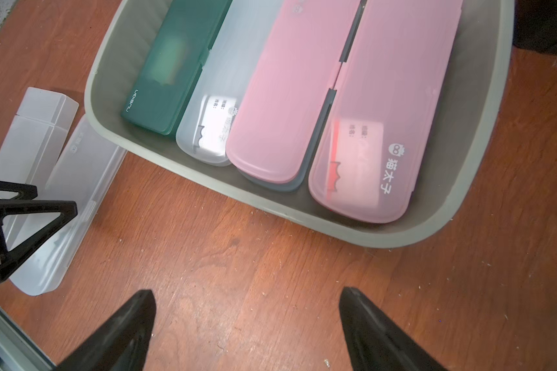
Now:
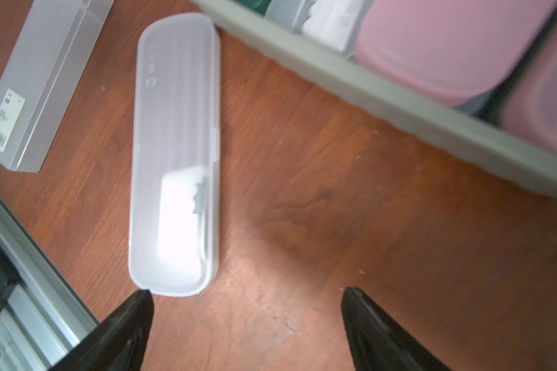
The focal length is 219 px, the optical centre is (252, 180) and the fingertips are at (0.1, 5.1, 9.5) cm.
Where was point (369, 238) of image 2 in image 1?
[265, 268]
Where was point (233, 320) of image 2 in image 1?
[180, 351]
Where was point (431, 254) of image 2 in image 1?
[303, 272]
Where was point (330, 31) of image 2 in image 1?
[214, 144]
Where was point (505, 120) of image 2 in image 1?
[308, 192]
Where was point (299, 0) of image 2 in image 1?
[194, 127]
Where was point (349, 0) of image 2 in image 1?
[223, 124]
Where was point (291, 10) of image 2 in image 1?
[190, 134]
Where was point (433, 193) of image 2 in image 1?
[298, 232]
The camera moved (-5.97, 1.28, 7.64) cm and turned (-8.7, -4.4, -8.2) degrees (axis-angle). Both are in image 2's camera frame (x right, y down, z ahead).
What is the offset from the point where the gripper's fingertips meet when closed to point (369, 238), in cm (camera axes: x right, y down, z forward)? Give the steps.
Same point in image 1: (265, 268)
Lens distortion: small
Corrected for the turn = (265, 268) rotated by (8.7, 4.4, 8.2) degrees = (271, 234)
Parallax in x = 271 − 369 = -98 px
Pixels from centre = 271 − 252 = 19 px
Depth = (focal length × move right − pixels from centre × move ahead) / parallax = (219 × (-5.97) − 19 × 7.64) / (-98) = (-1307.43 − 145.16) / (-98) = -1452.59 / (-98) = 14.8 cm
Right of the camera ≈ 7.9 cm
Down from the camera ≈ 3.7 cm
From the fingertips = (right, down, depth) − fingertips = (7.9, 3.7, 14.8) − (0.1, 5.1, 9.5) = (7.8, -1.4, 5.3) cm
Between the fingers? no
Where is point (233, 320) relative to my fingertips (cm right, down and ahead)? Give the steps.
Same point in image 1: (180, 351)
Lens distortion: small
Corrected for the turn = (180, 351) rotated by (8.7, 4.4, 8.2) degrees = (185, 291)
Parallax in x = 185 − 233 = -48 px
Pixels from centre = 185 − 252 = -67 px
Depth = (focal length × move right − pixels from centre × move ahead) / parallax = (219 × (-5.97) − (-67) × 7.64) / (-48) = (-1307.43 − (-511.88)) / (-48) = -795.55 / (-48) = 16.6 cm
Right of the camera ≈ -1.4 cm
Down from the camera ≈ 9.9 cm
From the fingertips = (right, down, depth) − fingertips = (-1.4, 9.9, 16.6) − (0.1, 5.1, 9.5) = (-1.5, 4.8, 7.1) cm
Between the fingers? no
